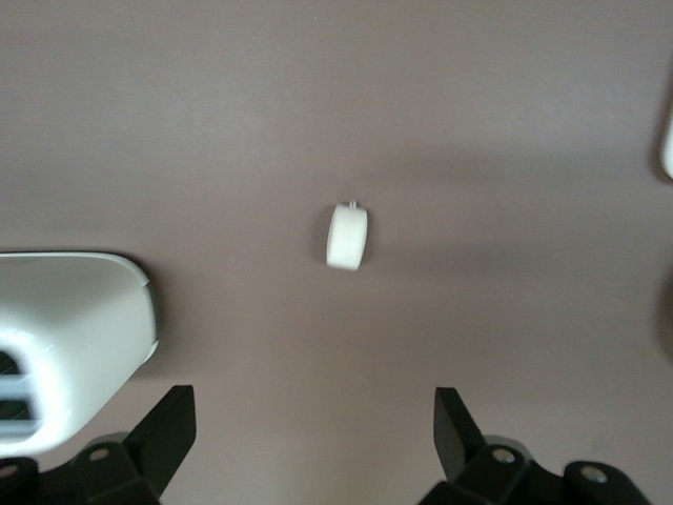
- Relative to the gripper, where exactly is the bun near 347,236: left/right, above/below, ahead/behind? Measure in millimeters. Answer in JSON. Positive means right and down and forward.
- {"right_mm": 18, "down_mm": -61, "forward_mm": 250}
